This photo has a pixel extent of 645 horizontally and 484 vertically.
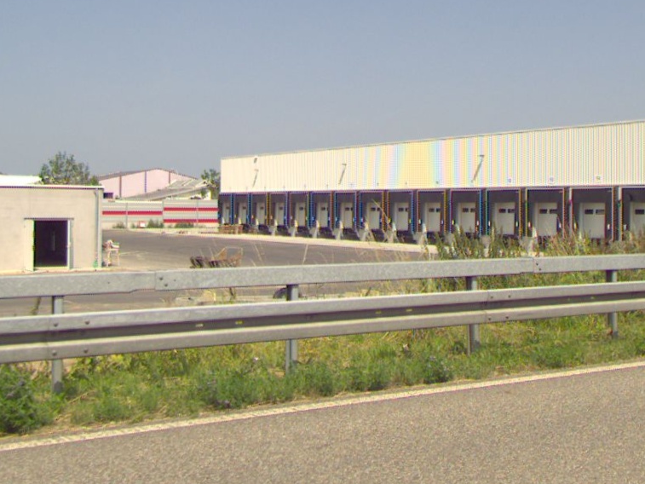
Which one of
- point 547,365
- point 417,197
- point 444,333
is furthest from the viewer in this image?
point 417,197

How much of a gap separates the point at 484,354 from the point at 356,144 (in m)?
72.6

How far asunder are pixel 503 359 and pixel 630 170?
5197 centimetres

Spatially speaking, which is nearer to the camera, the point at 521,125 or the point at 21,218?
the point at 21,218

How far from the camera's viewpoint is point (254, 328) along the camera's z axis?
6.66m

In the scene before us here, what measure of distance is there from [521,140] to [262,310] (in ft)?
193

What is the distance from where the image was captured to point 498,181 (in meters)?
64.3

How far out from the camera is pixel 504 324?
34.9 feet

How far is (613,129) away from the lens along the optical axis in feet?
186

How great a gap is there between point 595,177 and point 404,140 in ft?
68.0

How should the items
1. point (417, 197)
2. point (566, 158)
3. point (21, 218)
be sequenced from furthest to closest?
point (417, 197) > point (566, 158) > point (21, 218)

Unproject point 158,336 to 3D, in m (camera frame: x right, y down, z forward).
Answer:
(-1.21, 0.66, 6.24)

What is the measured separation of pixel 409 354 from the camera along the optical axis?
7610 millimetres

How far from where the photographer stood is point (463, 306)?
7.78 metres

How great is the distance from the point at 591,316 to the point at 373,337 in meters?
4.05

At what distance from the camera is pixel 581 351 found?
7.90 m

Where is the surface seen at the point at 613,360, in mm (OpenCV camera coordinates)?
(2570, 997, 7543)

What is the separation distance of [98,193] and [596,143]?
34388 mm

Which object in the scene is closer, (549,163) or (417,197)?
(549,163)

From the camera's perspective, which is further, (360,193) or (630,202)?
(360,193)

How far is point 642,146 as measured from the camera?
180 ft

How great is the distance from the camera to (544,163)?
61466 millimetres

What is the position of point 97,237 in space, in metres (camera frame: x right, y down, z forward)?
(-11.07, -0.26, 41.14)
